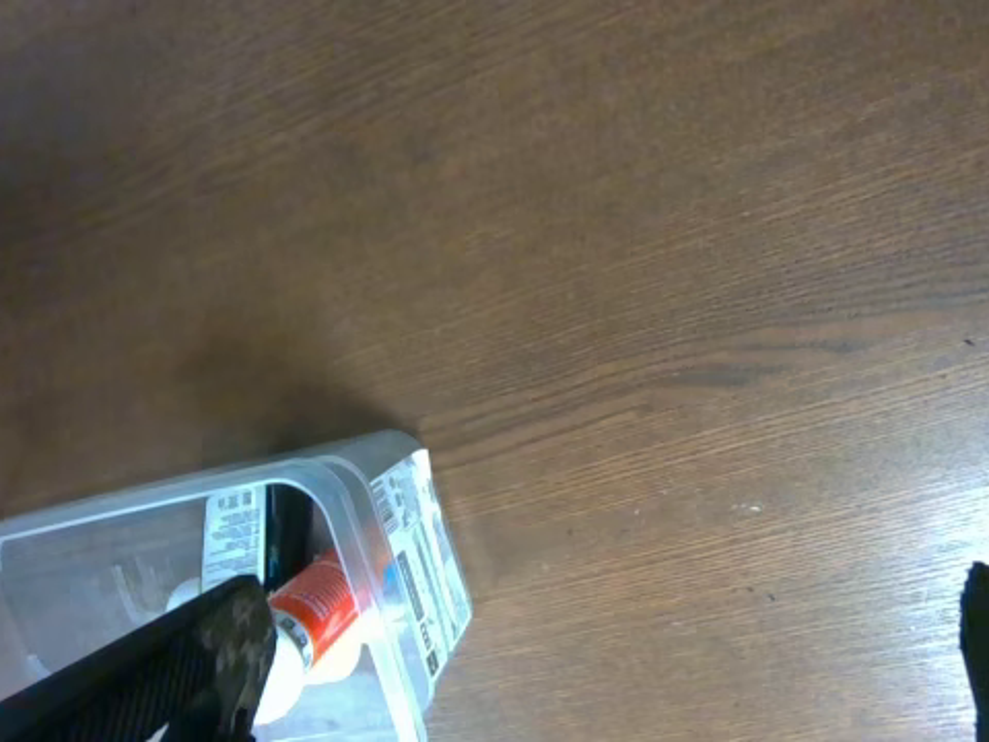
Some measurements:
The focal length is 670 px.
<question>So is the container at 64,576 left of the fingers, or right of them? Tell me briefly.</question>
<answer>To reach the container at 64,576, the hand has to go left.</answer>
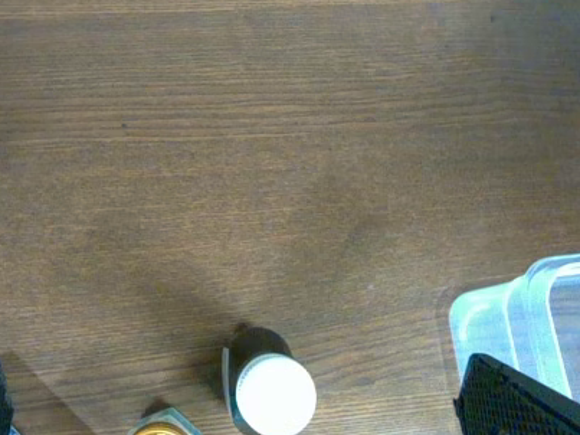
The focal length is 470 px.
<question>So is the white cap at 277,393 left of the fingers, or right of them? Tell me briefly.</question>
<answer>To reach the white cap at 277,393, the hand has to go right.</answer>
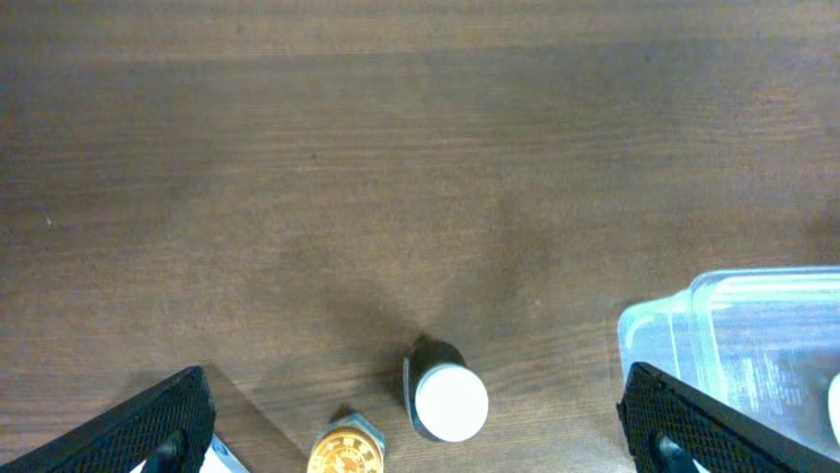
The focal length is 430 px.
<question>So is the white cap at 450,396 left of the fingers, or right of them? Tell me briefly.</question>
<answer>To reach the white cap at 450,396, the hand has to go right.</answer>
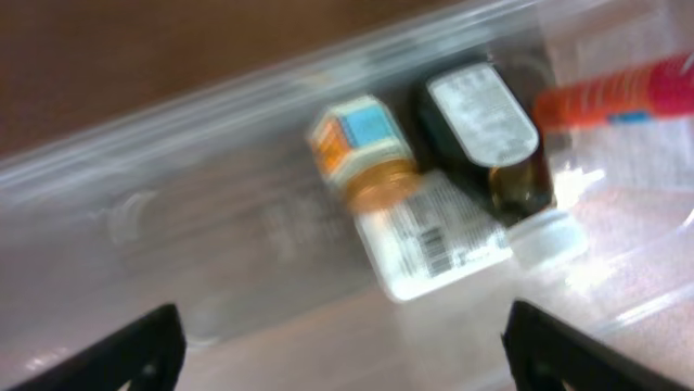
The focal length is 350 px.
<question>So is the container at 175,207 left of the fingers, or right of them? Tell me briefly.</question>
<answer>To reach the container at 175,207, the hand has to go left.</answer>
